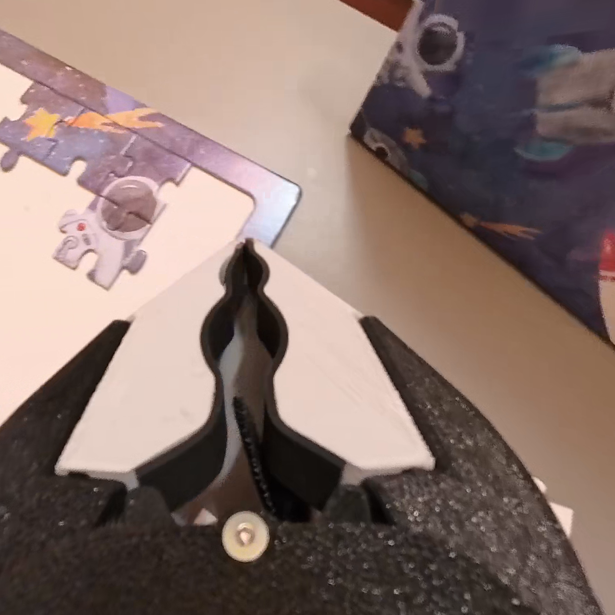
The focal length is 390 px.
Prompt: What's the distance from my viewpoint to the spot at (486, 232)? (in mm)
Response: It's roughly 168 millimeters from the lens.

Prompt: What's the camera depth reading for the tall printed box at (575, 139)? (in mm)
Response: Roughly 126 millimeters from the viewpoint.

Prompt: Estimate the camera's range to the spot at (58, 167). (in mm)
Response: I'd say 149 millimeters.

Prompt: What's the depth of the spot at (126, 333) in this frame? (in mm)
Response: Roughly 86 millimeters.

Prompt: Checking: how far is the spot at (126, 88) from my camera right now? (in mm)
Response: Its depth is about 159 millimeters.

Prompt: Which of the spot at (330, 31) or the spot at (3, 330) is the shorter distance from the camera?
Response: It's the spot at (3, 330).

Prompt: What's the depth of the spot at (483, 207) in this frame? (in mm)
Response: Around 161 millimeters.

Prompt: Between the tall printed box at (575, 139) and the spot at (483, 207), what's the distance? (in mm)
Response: 38 millimeters

